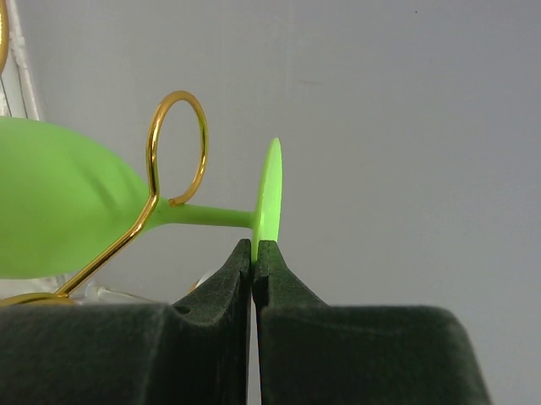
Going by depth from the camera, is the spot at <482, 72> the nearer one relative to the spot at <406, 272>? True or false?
true

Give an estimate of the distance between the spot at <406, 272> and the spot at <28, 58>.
about 48.0 cm

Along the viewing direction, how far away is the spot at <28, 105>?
about 38.2 cm

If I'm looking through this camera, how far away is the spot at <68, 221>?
about 13.2 cm

